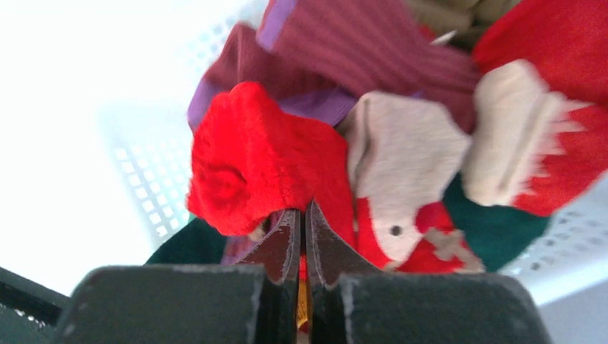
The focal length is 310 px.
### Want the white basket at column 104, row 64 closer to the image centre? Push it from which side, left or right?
Left

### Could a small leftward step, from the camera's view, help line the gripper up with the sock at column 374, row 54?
No

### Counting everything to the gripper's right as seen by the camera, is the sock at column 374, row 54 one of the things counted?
Yes

